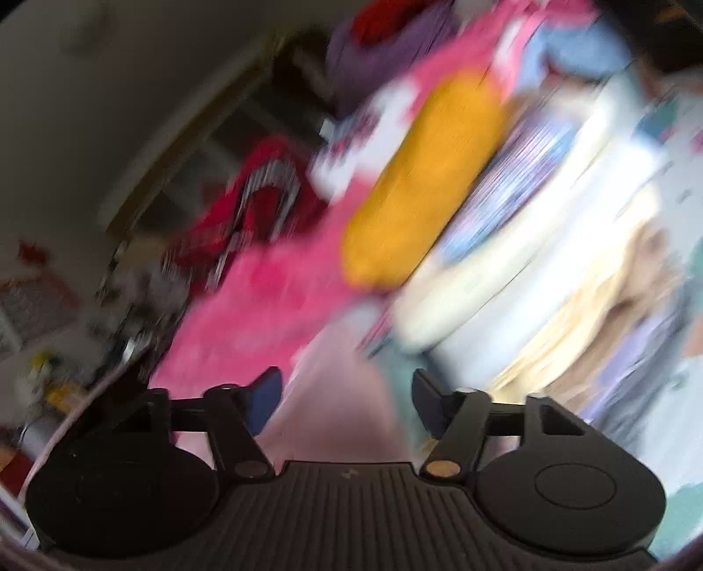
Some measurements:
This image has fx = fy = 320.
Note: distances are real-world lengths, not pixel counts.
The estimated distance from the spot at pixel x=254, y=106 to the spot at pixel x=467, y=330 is 3.696 metres.
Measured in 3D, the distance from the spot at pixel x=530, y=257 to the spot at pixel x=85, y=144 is 3.605 metres.
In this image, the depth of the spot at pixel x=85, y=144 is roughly 2.149 metres.
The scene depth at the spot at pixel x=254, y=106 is 3.070 metres.
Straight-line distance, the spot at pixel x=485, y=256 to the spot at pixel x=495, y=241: 0.015 metres.
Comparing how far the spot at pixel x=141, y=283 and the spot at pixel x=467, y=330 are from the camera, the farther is the spot at pixel x=141, y=283.
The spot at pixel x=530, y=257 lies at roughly 0.220 metres from the camera.
